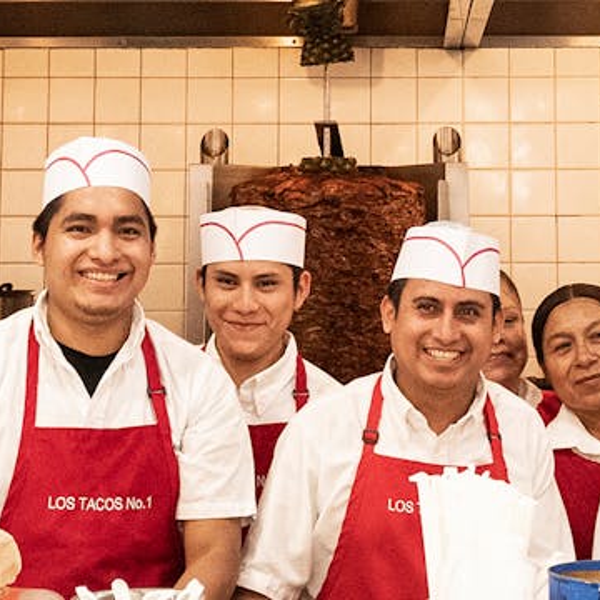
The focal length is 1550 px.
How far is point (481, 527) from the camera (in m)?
1.76
